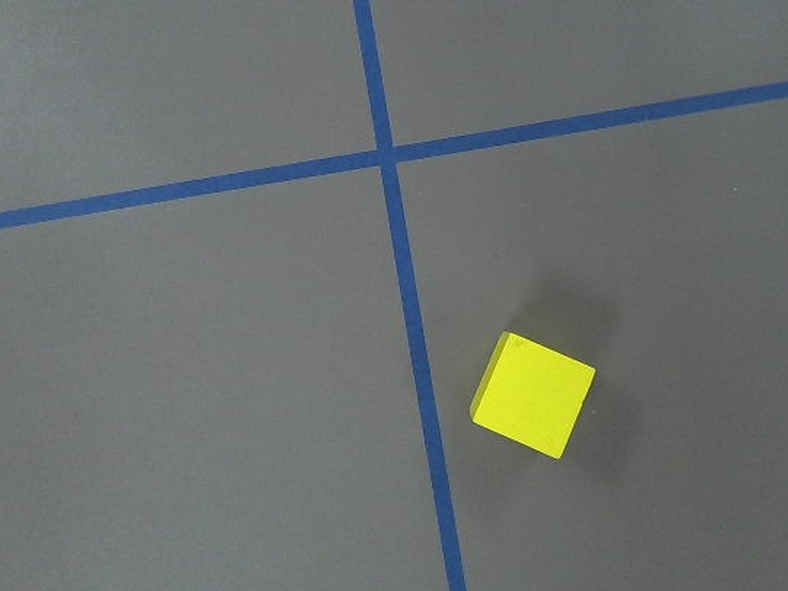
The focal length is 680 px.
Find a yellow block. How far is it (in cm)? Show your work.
Location: (531, 391)
Endpoints: (485, 374), (576, 413)
Apparent span = √((576 − 485)² + (413 − 374)²) = 99 px
Real span ≈ 5.2 cm
Distance = focal length × real span / apparent span = 680 × 5.2 / 99 = 35.7 cm
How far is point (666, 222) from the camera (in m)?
0.411
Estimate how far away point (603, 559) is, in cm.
39.9
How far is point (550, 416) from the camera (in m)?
0.359
